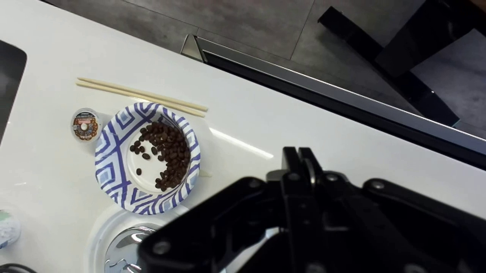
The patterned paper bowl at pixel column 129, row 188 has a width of 15 centimeters.
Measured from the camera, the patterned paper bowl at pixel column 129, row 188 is 39 centimeters away.
